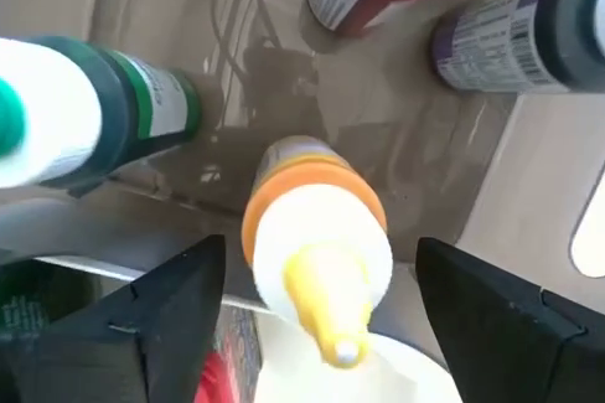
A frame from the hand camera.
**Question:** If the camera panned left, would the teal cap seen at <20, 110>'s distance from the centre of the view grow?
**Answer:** no

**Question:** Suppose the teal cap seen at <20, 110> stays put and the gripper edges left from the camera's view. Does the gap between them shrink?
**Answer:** yes

